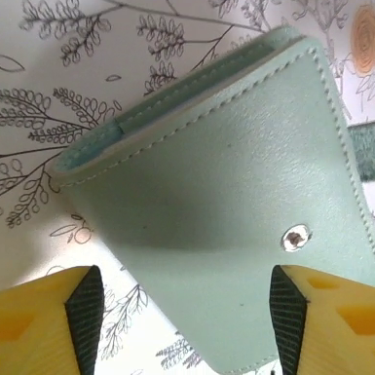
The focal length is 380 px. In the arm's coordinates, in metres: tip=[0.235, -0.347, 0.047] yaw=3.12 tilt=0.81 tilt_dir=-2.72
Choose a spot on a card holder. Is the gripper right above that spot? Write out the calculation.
Card holder: pixel (235, 192)
Spot straight below the gripper: (151, 264)
Error right in the picture ≈ 0.016 m
Error up in the picture ≈ 0.020 m
Picture right, in the arm's axes = (cos(yaw), sin(yaw)) = (cos(3.12), sin(3.12)) = (-1.000, 0.022)
Picture up, in the arm's axes = (-sin(yaw), cos(yaw)) = (-0.022, -1.000)
Move = error right · picture right + error up · picture up = 0.016 · (-1.000, 0.022) + 0.020 · (-0.022, -1.000) = (-0.016, -0.020) m
New position = tip + move = (0.235, -0.347) + (-0.016, -0.020) = (0.219, -0.367) m
Distance to move = √((-0.016)² + (-0.020)²) = 0.026 m
Lined up (within 0.02 m)? 0.026 ≥ 0.02, so no
